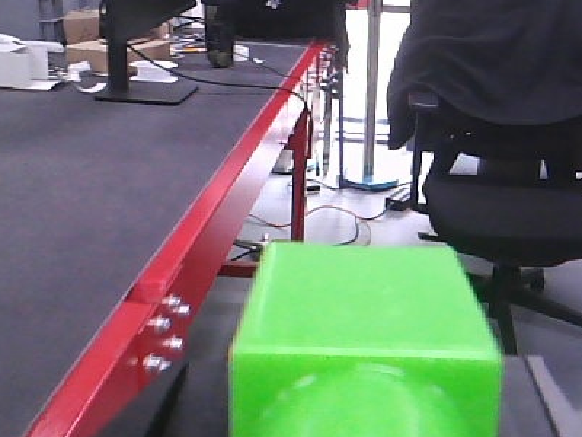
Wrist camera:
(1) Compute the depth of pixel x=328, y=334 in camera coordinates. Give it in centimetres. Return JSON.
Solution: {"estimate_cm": 8.8}
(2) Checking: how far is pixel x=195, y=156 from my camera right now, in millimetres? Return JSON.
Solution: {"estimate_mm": 1149}
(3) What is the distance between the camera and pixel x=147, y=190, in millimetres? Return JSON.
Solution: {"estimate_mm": 1006}
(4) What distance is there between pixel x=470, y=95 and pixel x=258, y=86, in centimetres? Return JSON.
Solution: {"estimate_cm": 77.0}
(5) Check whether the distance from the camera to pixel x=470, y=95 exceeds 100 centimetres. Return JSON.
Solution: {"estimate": true}
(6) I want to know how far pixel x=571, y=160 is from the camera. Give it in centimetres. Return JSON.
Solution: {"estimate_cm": 218.1}
